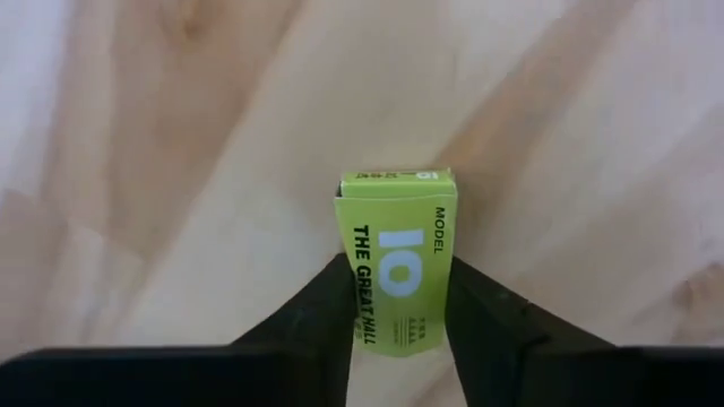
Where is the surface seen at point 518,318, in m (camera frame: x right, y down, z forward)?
(0.028, 0.021, 0.068)

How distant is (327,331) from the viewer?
65 mm

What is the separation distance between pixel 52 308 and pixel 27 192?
0.050 m

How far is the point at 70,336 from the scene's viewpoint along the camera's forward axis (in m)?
0.147

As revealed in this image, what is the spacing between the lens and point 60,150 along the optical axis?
115 mm

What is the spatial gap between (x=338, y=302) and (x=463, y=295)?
29 millimetres

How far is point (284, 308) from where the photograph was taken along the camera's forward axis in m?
0.072

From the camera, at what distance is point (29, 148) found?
11.5 cm

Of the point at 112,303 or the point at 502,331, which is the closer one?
the point at 502,331

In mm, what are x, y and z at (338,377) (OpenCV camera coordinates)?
(-6, 36, 76)

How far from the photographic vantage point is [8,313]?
143 millimetres

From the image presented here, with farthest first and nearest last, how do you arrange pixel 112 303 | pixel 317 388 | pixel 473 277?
1. pixel 112 303
2. pixel 473 277
3. pixel 317 388

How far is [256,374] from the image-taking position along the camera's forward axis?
3.6 centimetres

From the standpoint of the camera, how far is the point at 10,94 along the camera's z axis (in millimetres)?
107

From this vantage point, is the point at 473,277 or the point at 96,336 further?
the point at 96,336

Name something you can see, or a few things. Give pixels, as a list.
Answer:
- small lime-green printed cardboard box (396, 260)

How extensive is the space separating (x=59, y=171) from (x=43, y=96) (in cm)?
2.4
